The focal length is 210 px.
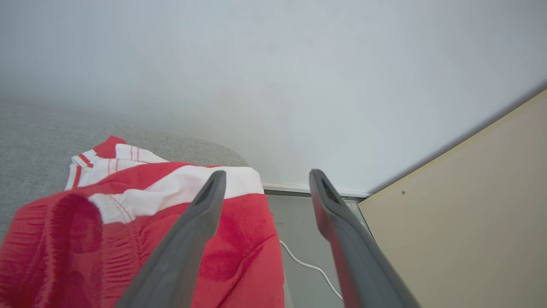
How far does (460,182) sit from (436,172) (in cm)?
8.2

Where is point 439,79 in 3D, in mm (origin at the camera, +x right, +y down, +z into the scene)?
(352, -192, 430)

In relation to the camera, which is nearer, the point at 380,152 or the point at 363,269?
the point at 363,269

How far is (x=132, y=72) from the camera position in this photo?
0.30 meters

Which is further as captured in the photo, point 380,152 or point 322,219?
point 380,152

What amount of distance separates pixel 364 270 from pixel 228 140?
41.9cm

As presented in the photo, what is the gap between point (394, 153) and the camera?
0.64 m

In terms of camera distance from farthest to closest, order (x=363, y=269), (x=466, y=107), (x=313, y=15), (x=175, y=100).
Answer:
1. (x=466, y=107)
2. (x=175, y=100)
3. (x=313, y=15)
4. (x=363, y=269)

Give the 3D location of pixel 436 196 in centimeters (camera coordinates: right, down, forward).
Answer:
(55.7, 8.9, 69.8)

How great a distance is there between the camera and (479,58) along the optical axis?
0.41 meters

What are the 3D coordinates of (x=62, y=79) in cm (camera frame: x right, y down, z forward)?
(-30.0, -12.9, 28.3)

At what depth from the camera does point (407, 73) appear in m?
0.40

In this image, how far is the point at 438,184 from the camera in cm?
70.2

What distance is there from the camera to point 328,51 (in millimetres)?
342

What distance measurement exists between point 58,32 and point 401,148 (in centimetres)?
76.2

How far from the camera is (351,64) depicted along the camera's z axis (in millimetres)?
368

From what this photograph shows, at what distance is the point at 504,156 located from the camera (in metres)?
0.57

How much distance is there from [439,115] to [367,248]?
2.076 ft

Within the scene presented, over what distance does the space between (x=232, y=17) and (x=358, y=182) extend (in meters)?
0.65

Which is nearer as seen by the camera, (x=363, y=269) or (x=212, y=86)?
(x=363, y=269)

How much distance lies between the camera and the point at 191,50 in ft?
0.97

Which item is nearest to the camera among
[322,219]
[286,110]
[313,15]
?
[322,219]

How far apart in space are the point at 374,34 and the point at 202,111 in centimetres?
31.8
